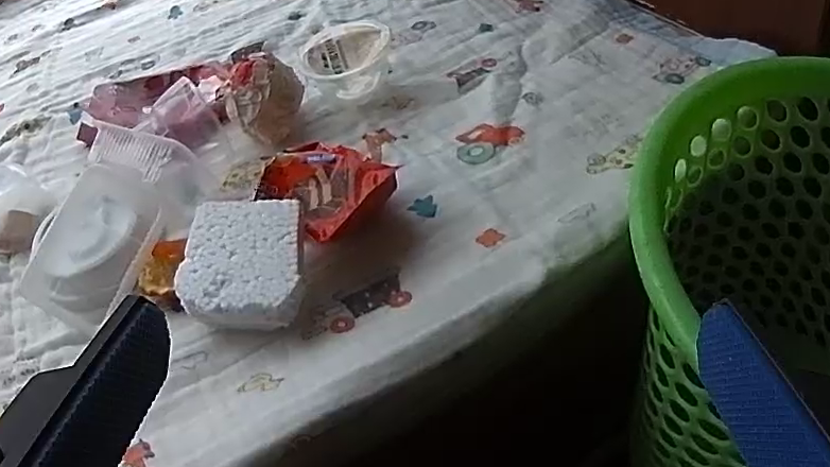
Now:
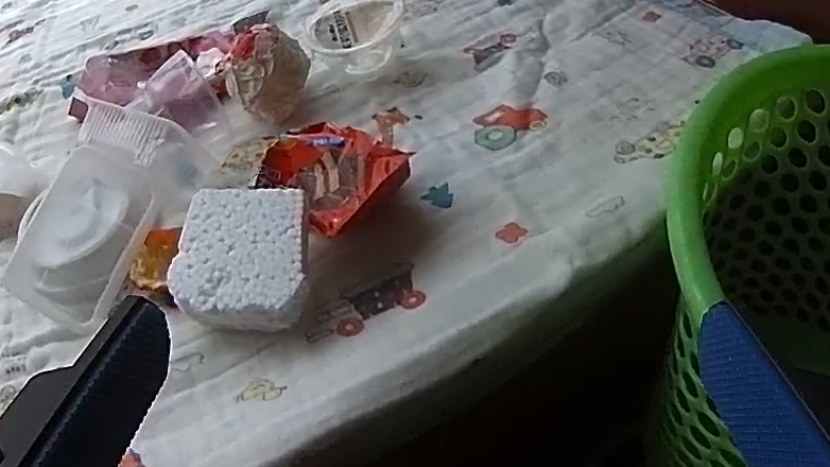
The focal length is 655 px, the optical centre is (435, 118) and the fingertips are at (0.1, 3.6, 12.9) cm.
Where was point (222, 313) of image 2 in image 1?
[225, 312]
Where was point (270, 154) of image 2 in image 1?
[267, 172]
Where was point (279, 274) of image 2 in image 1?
[277, 276]
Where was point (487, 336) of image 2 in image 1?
[468, 331]
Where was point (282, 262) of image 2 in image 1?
[280, 266]
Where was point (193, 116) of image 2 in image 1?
[196, 137]
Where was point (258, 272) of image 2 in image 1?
[258, 274]
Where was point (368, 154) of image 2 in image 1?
[358, 169]
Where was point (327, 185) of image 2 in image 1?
[320, 197]
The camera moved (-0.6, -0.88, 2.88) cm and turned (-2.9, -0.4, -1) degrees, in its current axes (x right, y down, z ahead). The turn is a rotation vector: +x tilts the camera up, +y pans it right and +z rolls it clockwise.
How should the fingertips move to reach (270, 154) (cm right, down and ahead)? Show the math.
Same point in image 1: (267, 172)
Lens distortion: small
Without the rotation = (267, 172) rotated by (2.9, 0.4, 1) degrees = (272, 136)
Parallax in y = 136 - 154 = -18 px
Pixels from centre = 136 - 118 = 18 px
Depth = (focal length * move down - pixels from centre * move ahead) / parallax = (655 * (-0.88) - 18 * 2.88) / (-18) = (-576.4 - 51.84) / (-18) = -628.24 / (-18) = 34.9 cm
Right of the camera ~ -9.0 cm
Down from the camera ~ 2.0 cm
From the fingertips = (right, down, depth) - fingertips = (-9.0, 2.0, 34.9) - (0.1, 3.6, 12.9) = (-9.1, -1.6, 22.0) cm
Would the fingertips close on that exact spot? no
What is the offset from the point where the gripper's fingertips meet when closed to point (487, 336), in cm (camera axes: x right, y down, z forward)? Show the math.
Same point in image 1: (468, 331)
Lens distortion: small
Without the rotation = (468, 331) rotated by (2.9, 0.4, 1) degrees = (469, 296)
Parallax in y = 296 - 336 = -40 px
Pixels from centre = 296 - 118 = 178 px
Depth = (focal length * move down - pixels from centre * move ahead) / parallax = (655 * (-0.88) - 178 * 2.88) / (-40) = (-576.4 - 512.64) / (-40) = -1089.04 / (-40) = 27.2 cm
Right of the camera ~ 2.3 cm
Down from the camera ~ 9.5 cm
From the fingertips = (right, down, depth) - fingertips = (2.3, 9.5, 27.2) - (0.1, 3.6, 12.9) = (2.2, 5.9, 14.3) cm
Would the fingertips close on that exact spot? no
